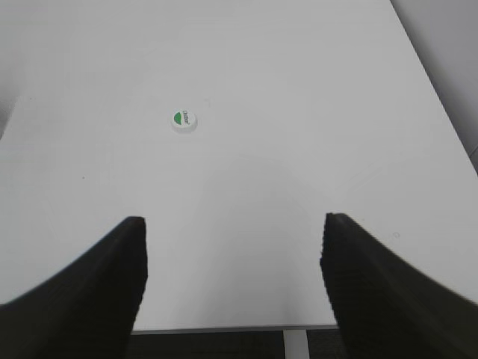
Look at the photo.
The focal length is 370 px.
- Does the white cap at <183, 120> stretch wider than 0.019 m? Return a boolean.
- True
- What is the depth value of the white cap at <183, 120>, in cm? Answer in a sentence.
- The range from the camera to the white cap at <183, 120> is 44.9 cm.
